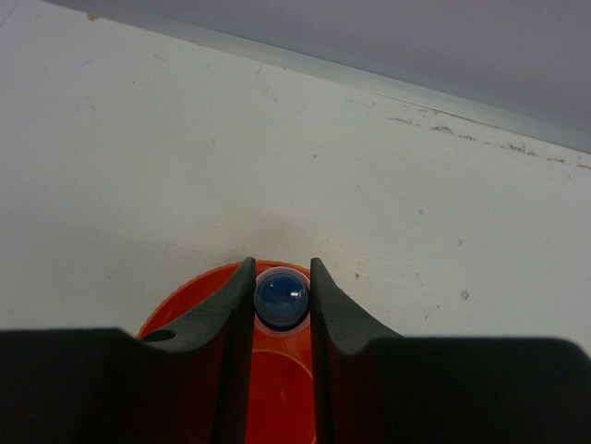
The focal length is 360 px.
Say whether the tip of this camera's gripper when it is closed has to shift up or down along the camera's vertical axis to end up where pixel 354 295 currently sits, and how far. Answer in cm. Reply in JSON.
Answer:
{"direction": "down", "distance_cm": 3.6}

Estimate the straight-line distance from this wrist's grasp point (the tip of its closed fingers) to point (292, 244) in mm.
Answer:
159

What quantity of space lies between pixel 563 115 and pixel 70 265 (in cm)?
46.0

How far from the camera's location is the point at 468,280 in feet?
1.040

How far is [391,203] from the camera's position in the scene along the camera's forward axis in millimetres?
320

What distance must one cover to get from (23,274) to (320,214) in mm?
245

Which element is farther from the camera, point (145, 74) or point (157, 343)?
point (145, 74)

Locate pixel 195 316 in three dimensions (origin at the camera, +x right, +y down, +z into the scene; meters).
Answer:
(-0.026, 0.023, 0.090)

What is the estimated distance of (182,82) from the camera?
316 mm

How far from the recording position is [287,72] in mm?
326

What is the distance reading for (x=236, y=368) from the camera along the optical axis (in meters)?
0.090

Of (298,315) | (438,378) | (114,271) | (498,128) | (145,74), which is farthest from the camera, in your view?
(498,128)

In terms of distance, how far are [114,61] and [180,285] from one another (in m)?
0.204

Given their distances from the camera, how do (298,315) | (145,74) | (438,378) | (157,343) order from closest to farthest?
(438,378)
(157,343)
(298,315)
(145,74)

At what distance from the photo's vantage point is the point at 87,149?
301 millimetres

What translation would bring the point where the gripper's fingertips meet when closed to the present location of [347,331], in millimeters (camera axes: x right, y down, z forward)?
(18, -1, -70)

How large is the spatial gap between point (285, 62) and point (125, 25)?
0.480 feet

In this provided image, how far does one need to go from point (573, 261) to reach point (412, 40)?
24.8cm

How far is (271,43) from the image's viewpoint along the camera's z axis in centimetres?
33.2

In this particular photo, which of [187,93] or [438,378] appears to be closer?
[438,378]

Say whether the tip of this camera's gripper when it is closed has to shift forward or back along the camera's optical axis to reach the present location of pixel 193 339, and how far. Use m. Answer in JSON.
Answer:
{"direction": "back", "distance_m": 0.075}

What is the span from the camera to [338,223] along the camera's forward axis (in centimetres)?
31.3

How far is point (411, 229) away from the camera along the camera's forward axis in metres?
0.318

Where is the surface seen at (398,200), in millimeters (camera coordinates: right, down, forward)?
(87, -22, 321)

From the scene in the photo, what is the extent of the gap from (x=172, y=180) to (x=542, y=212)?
336mm

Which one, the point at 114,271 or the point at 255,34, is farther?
the point at 255,34

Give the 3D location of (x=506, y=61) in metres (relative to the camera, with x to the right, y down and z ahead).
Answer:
(0.167, -0.133, 0.291)
